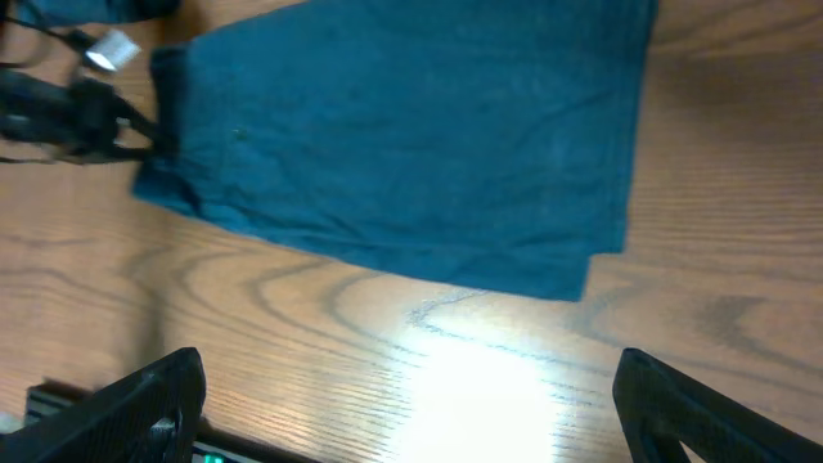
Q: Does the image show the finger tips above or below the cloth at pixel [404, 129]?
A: below
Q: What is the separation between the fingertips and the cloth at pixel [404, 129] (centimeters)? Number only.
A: 33.4
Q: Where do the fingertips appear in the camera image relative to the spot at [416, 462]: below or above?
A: above
